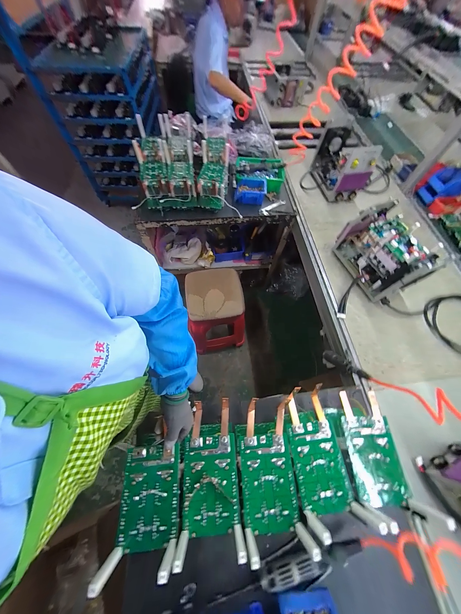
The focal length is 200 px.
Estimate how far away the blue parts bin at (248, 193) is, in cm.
100.3
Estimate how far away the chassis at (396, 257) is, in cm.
75.1
